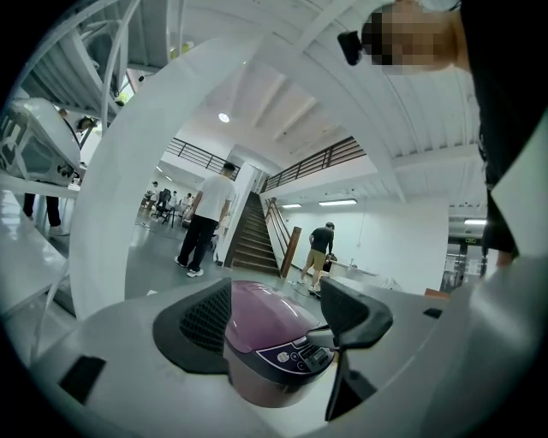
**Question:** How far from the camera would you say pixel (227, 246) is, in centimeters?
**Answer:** It's about 232.6 centimeters away.

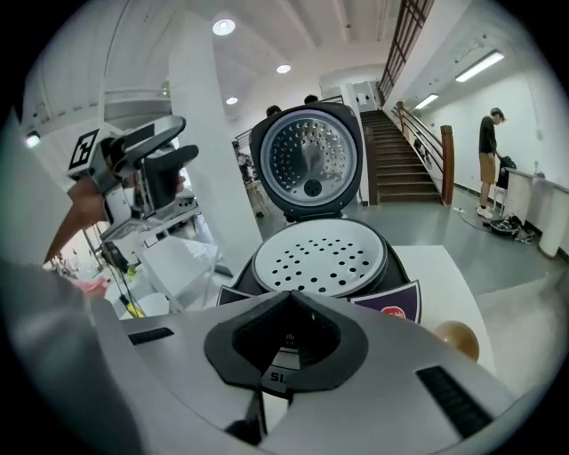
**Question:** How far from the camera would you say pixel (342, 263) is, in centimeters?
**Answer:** It's about 24.3 centimeters away.

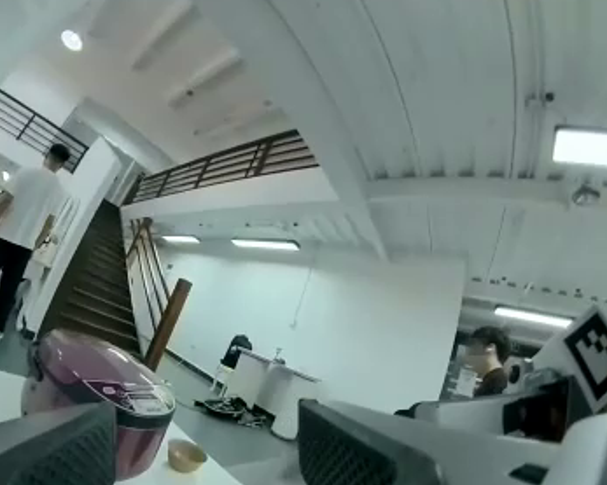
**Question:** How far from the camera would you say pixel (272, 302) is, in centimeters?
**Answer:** It's about 385.4 centimeters away.

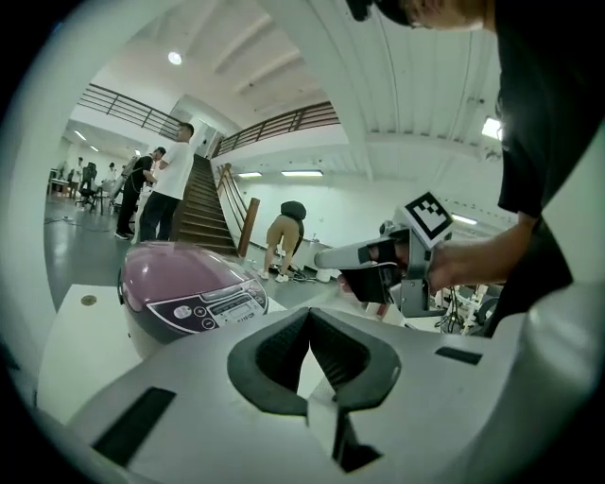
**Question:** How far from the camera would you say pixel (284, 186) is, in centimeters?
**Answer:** It's about 410.8 centimeters away.

